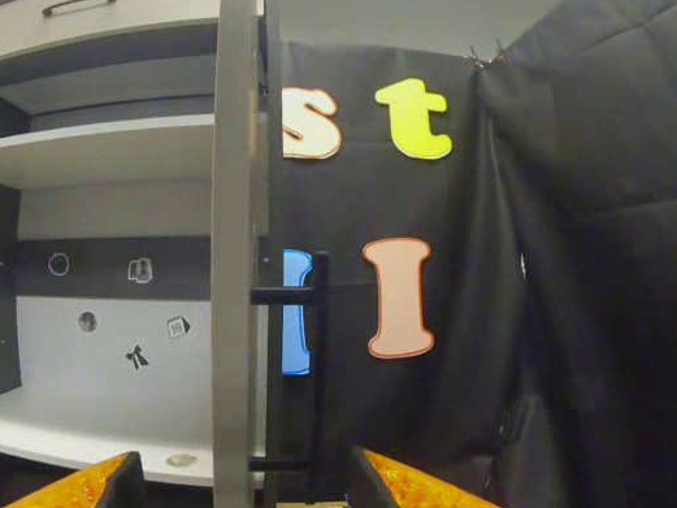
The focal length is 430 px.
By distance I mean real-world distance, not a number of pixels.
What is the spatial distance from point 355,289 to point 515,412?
53.9 cm

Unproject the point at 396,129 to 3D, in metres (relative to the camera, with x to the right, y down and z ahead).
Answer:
(0.163, -0.363, 1.035)

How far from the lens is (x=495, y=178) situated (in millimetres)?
1056

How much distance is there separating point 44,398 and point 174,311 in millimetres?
321

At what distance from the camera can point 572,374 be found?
2.531ft

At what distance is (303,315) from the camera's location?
874 mm

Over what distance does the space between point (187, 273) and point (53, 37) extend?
0.491m

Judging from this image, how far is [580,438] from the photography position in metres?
0.702

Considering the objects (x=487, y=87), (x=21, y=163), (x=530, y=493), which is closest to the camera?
(x=21, y=163)

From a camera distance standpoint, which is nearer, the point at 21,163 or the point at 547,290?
the point at 21,163

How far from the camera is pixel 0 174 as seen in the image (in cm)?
48.2

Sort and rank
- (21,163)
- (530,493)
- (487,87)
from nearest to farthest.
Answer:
(21,163)
(530,493)
(487,87)

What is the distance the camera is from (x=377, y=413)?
3.041 feet

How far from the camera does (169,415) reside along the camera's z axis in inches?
25.40

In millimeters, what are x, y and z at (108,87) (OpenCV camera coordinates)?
(-356, -322, 558)

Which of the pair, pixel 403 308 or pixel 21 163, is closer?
pixel 21 163

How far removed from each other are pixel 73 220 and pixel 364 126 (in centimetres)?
72.3

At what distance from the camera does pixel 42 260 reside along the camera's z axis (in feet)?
2.020

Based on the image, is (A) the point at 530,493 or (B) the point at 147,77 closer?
(B) the point at 147,77

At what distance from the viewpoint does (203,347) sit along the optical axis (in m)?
0.676

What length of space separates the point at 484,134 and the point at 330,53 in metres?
0.485

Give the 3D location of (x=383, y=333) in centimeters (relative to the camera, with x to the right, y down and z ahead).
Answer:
(11.0, 20.5, 95.0)

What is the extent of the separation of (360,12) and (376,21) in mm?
59
